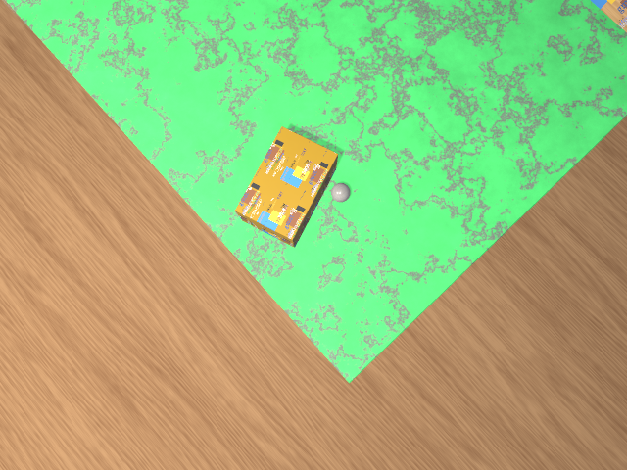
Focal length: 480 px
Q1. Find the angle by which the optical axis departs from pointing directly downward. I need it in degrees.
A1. 10

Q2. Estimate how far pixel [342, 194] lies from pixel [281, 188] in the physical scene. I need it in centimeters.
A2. 13

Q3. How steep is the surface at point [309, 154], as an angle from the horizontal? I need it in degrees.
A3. 0

